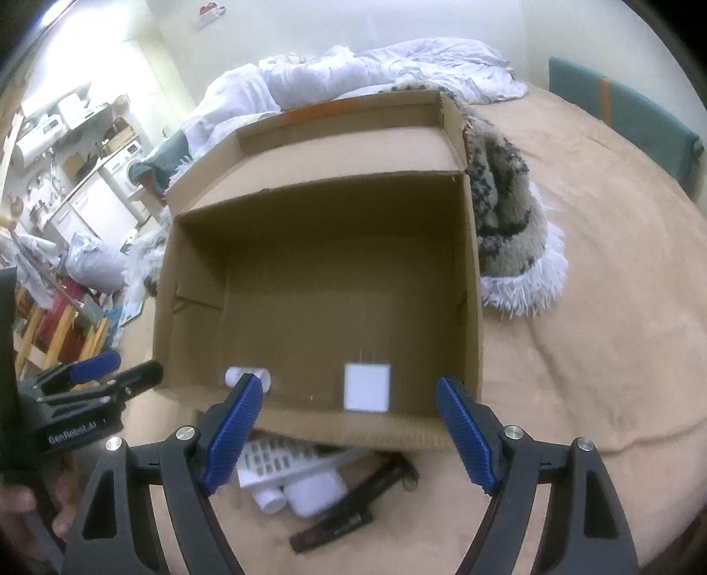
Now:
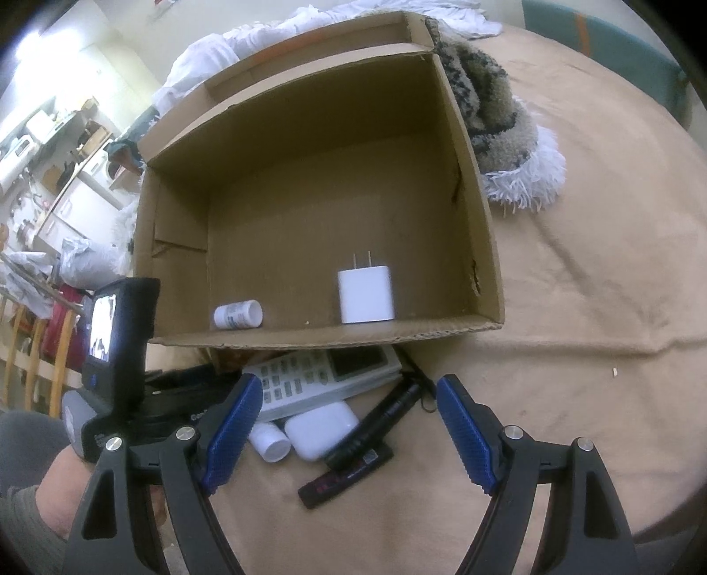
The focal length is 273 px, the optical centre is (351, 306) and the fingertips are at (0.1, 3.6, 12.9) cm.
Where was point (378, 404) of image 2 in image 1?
[366, 478]
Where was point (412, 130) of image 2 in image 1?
[430, 231]
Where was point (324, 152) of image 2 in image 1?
[344, 237]
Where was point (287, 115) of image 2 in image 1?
[316, 205]
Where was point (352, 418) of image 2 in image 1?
[343, 487]
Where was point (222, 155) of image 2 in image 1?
[249, 225]
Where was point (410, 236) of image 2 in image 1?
[413, 339]
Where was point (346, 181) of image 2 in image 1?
[362, 273]
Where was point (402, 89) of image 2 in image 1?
[428, 199]
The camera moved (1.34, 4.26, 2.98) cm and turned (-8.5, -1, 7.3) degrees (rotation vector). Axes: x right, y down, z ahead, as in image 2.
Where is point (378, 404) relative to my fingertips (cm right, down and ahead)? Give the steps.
In image 1: (366, 478)
Lens distortion: too large to triangulate
Depth: about 19.3 cm
Right of the camera: about 2.0 cm
Down from the camera: about 7.2 cm
Offset = (right, down, depth) - fingertips = (2.0, 7.2, 19.3) - (0.1, 3.6, 12.9) = (1.9, 3.6, 6.4) cm
If I closed now, would that point be between the fingertips? no
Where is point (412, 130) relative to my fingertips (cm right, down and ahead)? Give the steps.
In image 1: (430, 231)
Lens distortion: too large to triangulate
Depth: about 21.1 cm
Right of the camera: about 5.7 cm
Down from the camera: about -16.5 cm
Offset = (right, down, depth) - fingertips = (5.7, -16.5, 21.1) - (0.1, 3.6, 12.9) = (5.6, -20.1, 8.2) cm
If I closed now, would that point be between the fingertips? no
